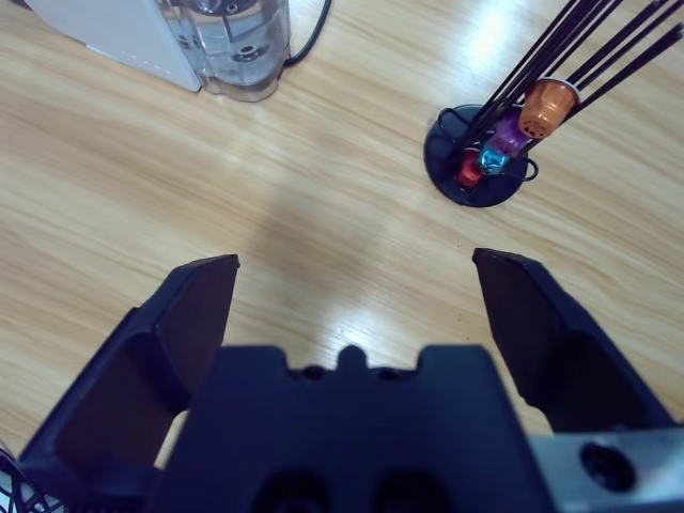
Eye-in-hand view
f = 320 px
The surface at (630, 398) is how far from the camera? Use a full sentence. The distance from the camera to the surface at (630, 398) is 6 centimetres.
How far does the capsule stand located at (442, 166) sit from the surface at (528, 280)? Use a full sentence. The estimated distance from the capsule stand located at (442, 166) to the surface at (528, 280) is 26 centimetres.
How far would I have to move to get from the surface at (354, 222) to the surface at (350, 109) in a straight line? Use a full sentence. distance from the surface at (354, 222) to the surface at (350, 109) is roughly 12 centimetres
